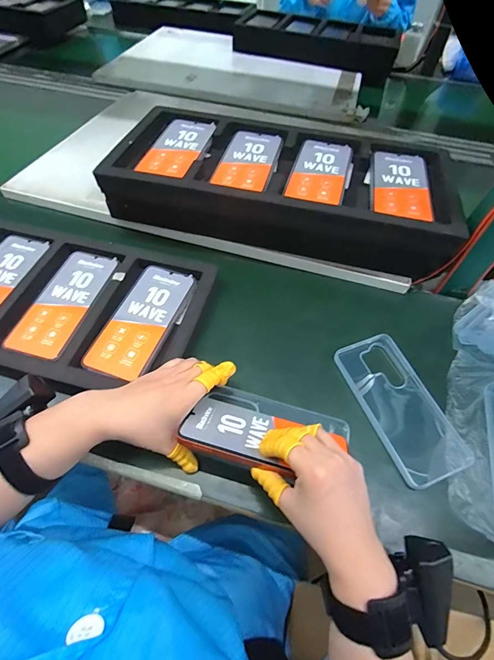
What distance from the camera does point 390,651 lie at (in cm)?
22.9

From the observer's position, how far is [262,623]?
1.254 feet

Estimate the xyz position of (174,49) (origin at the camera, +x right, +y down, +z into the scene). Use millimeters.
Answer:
(-228, -884, 1058)

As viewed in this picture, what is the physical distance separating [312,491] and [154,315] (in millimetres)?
284

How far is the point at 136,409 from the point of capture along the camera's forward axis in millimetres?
316

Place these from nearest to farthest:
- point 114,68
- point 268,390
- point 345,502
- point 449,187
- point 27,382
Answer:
point 345,502 < point 27,382 < point 268,390 < point 449,187 < point 114,68

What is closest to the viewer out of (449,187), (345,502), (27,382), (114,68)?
(345,502)

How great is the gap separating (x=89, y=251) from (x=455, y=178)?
2.618ft

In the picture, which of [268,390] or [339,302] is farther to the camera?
[339,302]

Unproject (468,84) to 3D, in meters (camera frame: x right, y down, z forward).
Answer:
(0.669, -0.739, 1.010)

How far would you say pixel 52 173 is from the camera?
2.249 feet

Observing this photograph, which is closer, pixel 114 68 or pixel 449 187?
pixel 449 187

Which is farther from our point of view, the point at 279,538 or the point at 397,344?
the point at 279,538

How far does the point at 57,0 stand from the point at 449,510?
1.668m

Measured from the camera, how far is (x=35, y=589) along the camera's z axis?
0.687ft

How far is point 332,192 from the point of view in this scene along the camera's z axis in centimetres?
45.8

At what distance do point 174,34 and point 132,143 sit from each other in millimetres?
960

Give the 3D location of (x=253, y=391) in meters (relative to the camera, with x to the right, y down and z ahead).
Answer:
(0.008, 0.074, 0.400)

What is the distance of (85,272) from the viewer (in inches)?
18.71

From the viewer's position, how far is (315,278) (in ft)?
1.670

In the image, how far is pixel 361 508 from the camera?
0.266m

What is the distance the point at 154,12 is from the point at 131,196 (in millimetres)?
1241

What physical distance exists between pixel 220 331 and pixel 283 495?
0.744 feet
